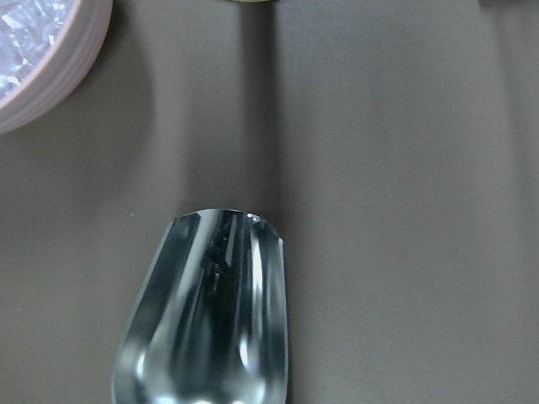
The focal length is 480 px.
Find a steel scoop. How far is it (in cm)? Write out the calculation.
Position in the image: (201, 370)
Edges: (129, 326), (286, 326)
Apparent size = 286 - 129 = 157 px
Physical size ≈ 9.4 cm
Depth = focal length × physical size / apparent size = 480 × 9.4 / 157 = 28.7 cm
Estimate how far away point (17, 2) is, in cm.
28.4
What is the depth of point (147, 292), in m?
0.292
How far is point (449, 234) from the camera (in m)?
0.299
